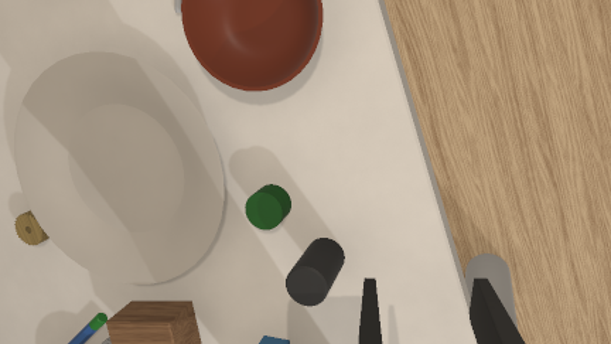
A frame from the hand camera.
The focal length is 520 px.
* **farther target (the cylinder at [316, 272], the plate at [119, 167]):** the plate
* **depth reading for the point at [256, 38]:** 370 millimeters
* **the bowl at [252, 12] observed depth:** 366 millimeters
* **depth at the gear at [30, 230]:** 480 millimeters
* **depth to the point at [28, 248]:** 498 millimeters
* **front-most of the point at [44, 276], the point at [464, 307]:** the point at [464, 307]
